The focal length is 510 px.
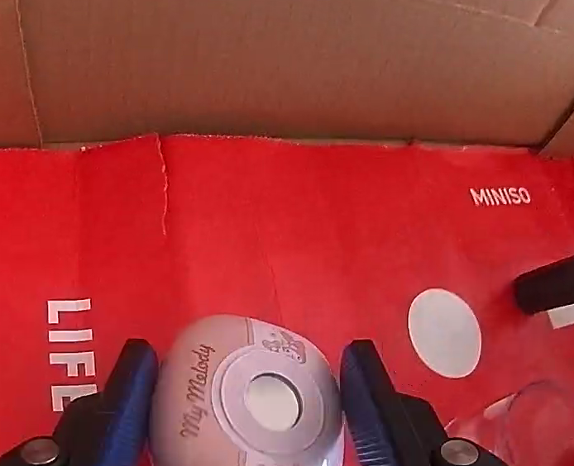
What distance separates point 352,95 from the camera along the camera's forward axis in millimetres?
171

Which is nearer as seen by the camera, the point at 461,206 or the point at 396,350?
the point at 396,350

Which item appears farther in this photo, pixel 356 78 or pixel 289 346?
pixel 356 78

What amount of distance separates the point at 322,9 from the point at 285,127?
0.168 ft

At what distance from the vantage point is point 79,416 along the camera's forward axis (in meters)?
0.091

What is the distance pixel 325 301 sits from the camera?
0.155 meters

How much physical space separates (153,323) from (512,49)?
5.97 inches

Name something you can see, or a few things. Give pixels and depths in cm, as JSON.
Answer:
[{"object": "glossy rounded pebble-shaped gadget", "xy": [247, 420], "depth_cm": 10.5}]

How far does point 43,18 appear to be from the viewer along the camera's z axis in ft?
0.374

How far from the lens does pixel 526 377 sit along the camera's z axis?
16.7 centimetres

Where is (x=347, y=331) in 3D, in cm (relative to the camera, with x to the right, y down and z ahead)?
(1.9, 3.0, 15.3)

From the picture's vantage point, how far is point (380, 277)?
16.7 cm

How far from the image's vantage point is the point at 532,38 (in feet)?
0.524

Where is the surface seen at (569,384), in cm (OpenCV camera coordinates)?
(11.1, 5.9, 17.1)

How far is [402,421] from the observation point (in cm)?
9.3

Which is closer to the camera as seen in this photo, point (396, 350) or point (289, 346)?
point (289, 346)

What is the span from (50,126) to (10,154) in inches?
0.67

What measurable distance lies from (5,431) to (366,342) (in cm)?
9.6
